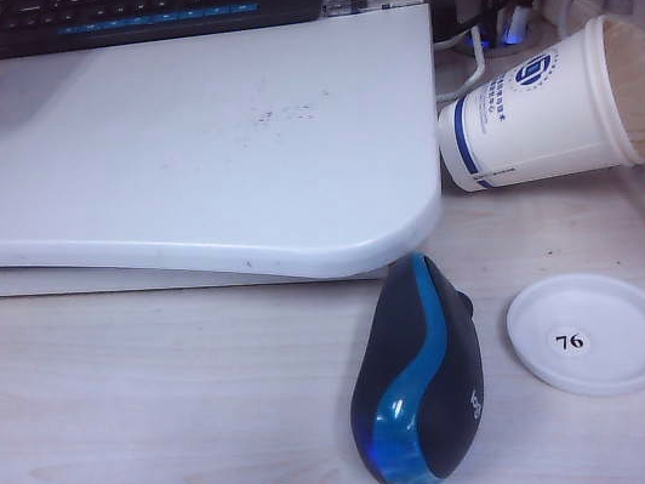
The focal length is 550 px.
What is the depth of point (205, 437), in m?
0.245
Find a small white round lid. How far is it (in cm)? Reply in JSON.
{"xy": [589, 334], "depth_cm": 24.6}
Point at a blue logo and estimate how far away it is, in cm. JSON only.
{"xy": [530, 73], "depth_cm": 27.7}
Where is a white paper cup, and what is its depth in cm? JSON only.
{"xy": [543, 119], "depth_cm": 27.2}
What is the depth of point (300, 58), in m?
0.388
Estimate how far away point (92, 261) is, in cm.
27.6
